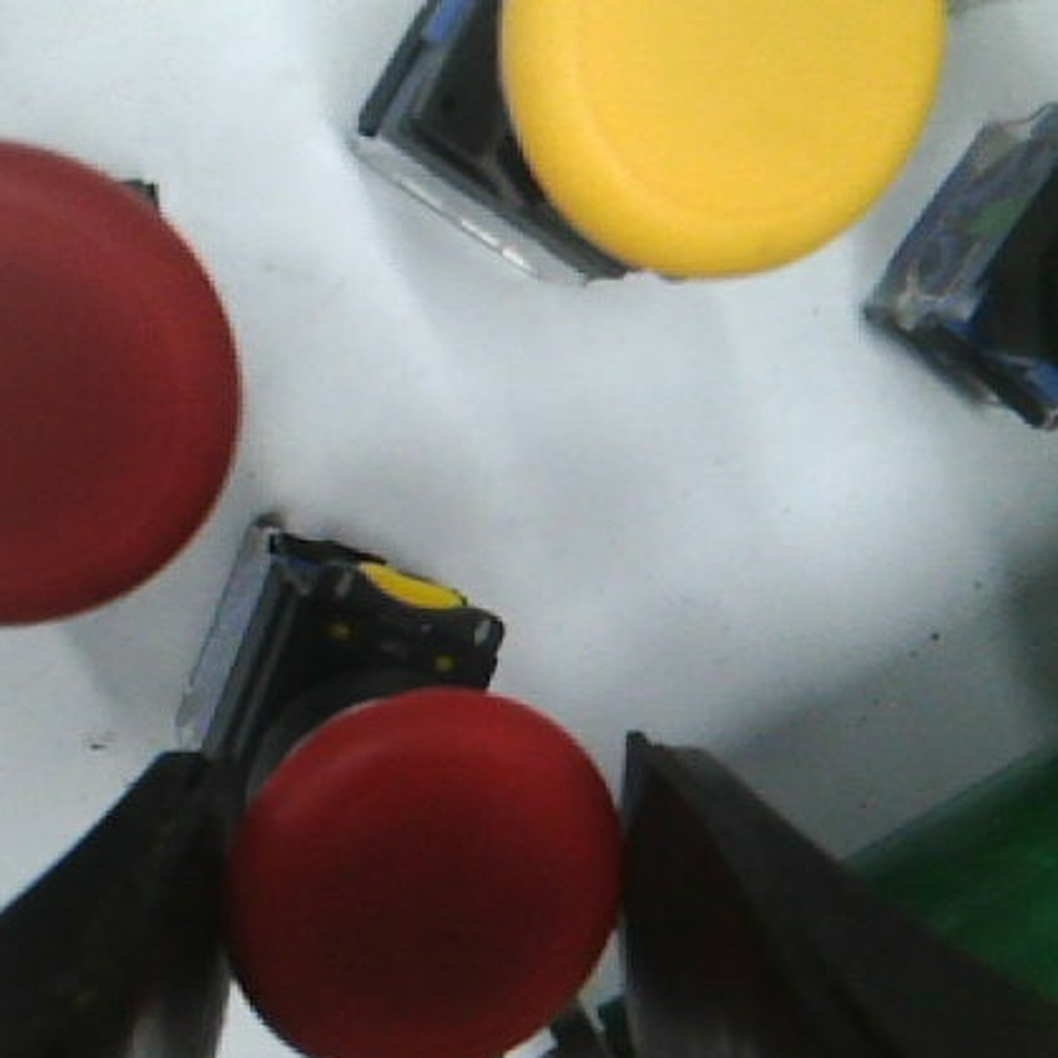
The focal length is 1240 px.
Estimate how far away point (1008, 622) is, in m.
0.209
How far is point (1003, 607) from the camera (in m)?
0.208
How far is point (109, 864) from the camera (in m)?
0.096
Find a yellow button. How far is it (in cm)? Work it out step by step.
Location: (710, 137)
Opposite edges: (518, 137), (915, 137)
Apparent span = 915 - 518 = 397 px
Actual span ≈ 3.5 cm
Depth = focal length × actual span / apparent span = 1240 × 3.5 / 397 = 10.9 cm
